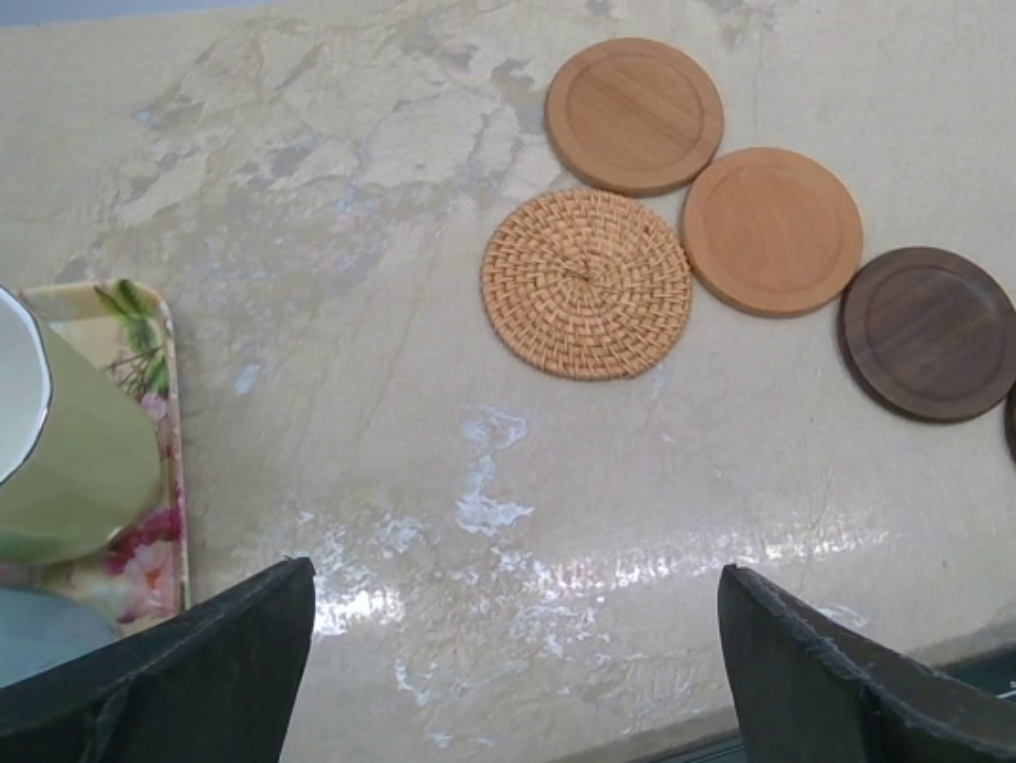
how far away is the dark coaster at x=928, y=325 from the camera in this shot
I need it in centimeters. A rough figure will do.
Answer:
35
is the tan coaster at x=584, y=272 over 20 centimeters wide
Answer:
No
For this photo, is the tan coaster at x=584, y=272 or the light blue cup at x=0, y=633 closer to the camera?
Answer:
light blue cup
